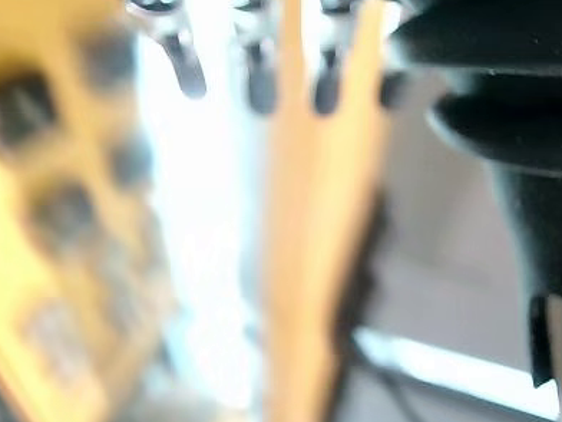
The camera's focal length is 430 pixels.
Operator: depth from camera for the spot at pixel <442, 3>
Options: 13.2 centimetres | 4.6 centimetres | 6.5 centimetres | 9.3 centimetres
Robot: 6.5 centimetres
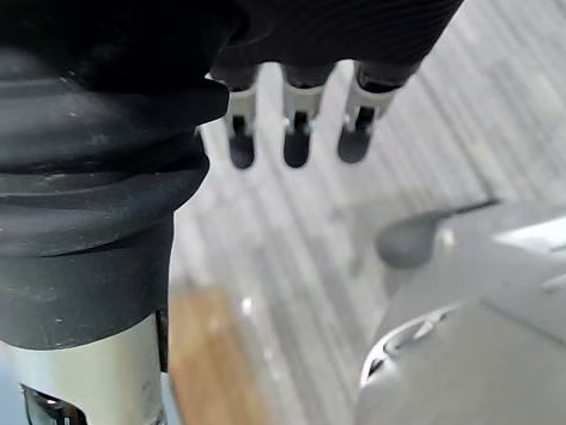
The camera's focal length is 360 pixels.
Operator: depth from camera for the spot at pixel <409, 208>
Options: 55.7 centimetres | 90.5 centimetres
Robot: 55.7 centimetres
